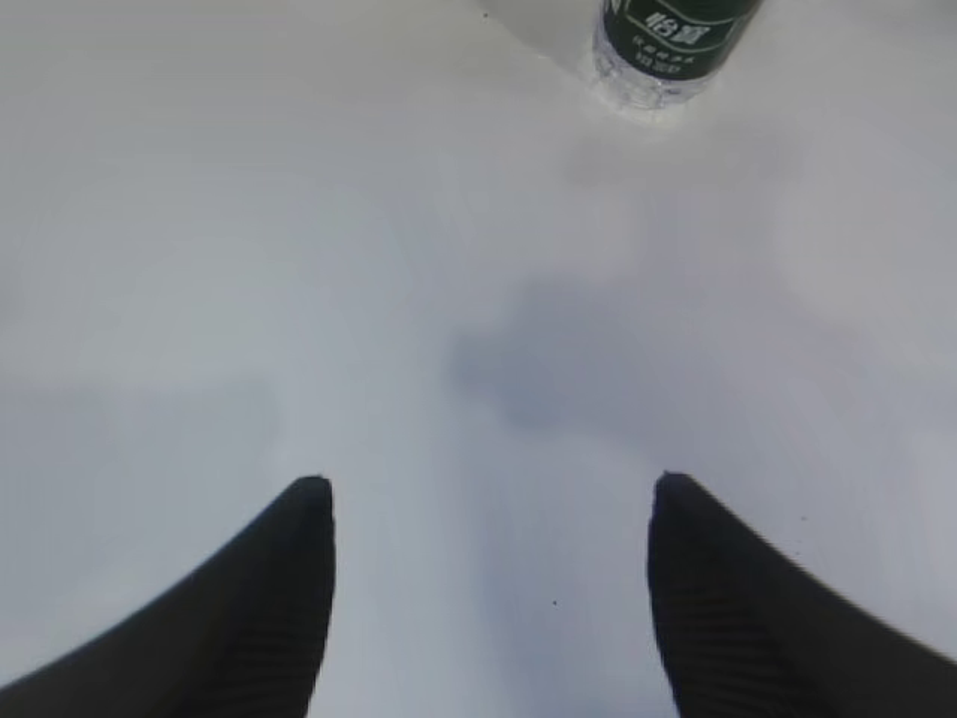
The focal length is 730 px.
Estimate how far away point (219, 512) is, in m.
0.279
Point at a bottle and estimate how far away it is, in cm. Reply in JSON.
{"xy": [660, 48], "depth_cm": 29.5}
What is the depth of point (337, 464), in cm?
28.7
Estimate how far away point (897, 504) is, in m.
0.303
